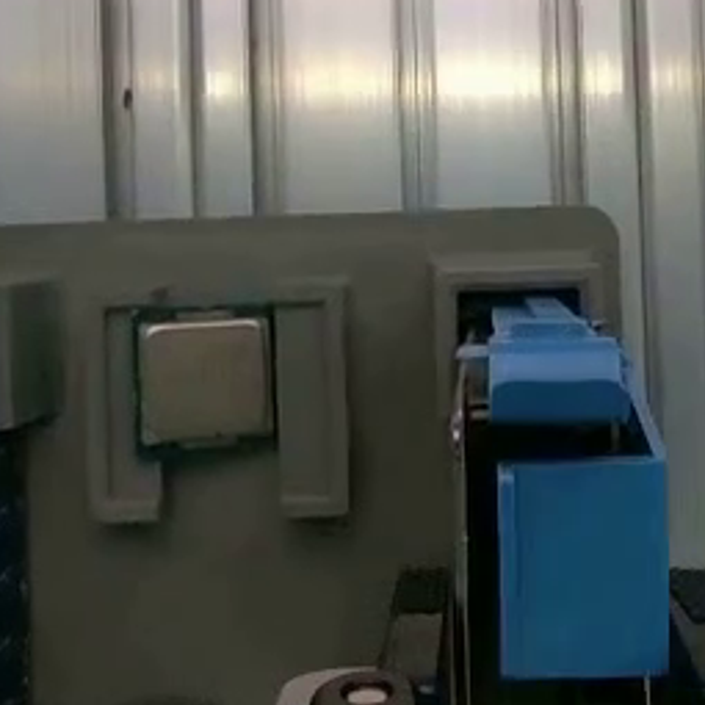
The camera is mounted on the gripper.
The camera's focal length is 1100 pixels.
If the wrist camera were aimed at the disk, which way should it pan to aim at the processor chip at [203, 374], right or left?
left
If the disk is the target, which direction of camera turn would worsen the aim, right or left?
left
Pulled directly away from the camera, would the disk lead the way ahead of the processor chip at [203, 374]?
no
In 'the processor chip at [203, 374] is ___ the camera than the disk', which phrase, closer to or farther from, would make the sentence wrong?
closer to
